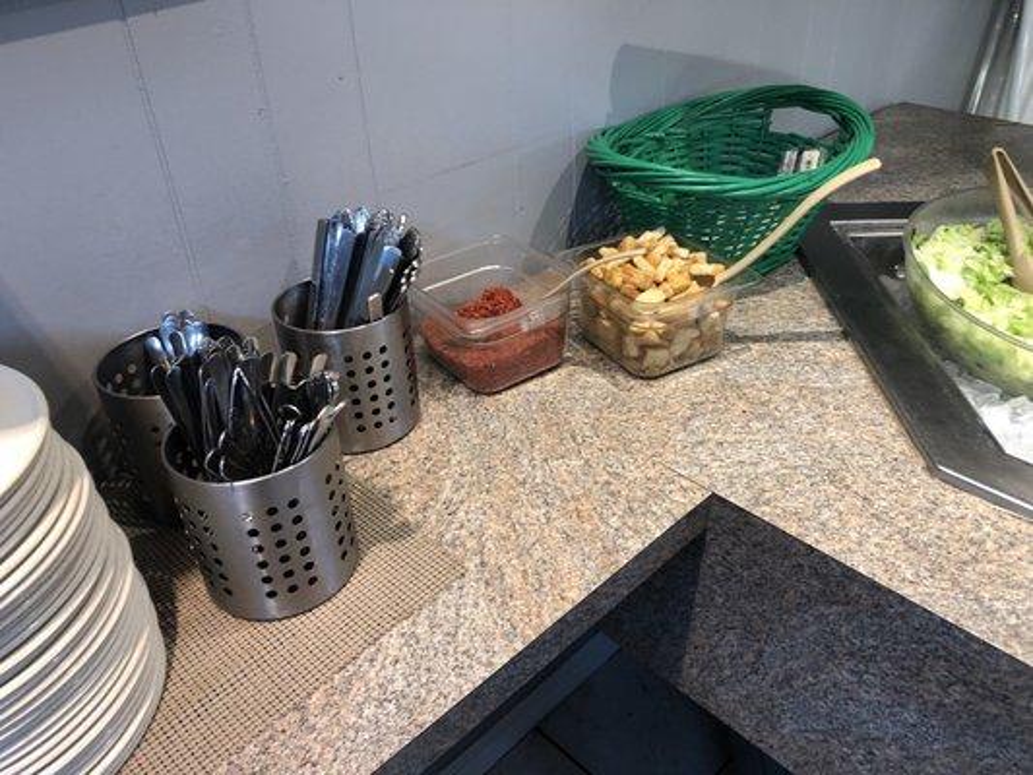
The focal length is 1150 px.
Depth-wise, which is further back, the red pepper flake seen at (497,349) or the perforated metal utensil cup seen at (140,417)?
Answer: red pepper flake
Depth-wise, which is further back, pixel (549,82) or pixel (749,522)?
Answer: pixel (549,82)
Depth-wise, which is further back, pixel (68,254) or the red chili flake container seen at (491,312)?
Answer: red chili flake container seen at (491,312)
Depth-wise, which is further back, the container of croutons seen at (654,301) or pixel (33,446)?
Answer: container of croutons seen at (654,301)
